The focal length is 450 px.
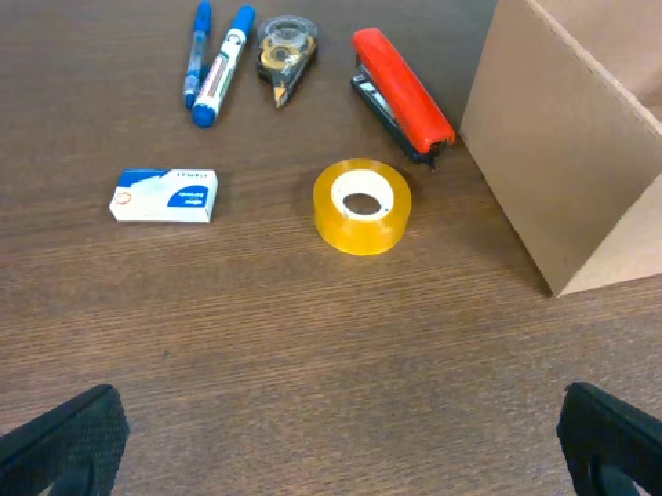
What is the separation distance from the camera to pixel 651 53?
27.7cm

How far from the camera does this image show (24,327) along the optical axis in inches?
8.65

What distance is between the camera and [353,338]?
0.217 m

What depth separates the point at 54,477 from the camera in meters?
0.075

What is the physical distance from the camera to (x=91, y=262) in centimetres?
24.1

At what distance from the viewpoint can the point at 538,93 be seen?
0.692ft

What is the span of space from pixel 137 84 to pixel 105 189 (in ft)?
0.335

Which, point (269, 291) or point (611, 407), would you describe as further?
point (269, 291)

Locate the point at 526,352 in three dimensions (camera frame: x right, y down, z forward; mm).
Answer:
(95, 51, 213)

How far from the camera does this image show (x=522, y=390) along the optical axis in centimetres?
20.2

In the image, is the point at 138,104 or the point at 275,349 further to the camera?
the point at 138,104

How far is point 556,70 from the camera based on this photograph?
196mm

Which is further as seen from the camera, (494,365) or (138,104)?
(138,104)

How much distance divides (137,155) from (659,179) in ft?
0.910

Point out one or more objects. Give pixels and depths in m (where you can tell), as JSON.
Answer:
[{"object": "dark underside", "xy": [385, 116], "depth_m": 0.295}, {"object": "thin blue pen", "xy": [196, 53], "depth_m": 0.335}, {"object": "small white-and-blue rectangular packet", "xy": [164, 194], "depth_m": 0.247}, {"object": "clear teardrop-shaped correction-tape dispenser", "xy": [286, 42]}, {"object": "blue-and-white marker", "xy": [224, 66], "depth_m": 0.316}]

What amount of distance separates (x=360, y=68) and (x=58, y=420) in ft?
0.985

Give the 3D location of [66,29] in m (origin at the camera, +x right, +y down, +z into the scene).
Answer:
(-0.215, -0.178, 0.370)

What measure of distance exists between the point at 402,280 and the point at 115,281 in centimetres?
14.9
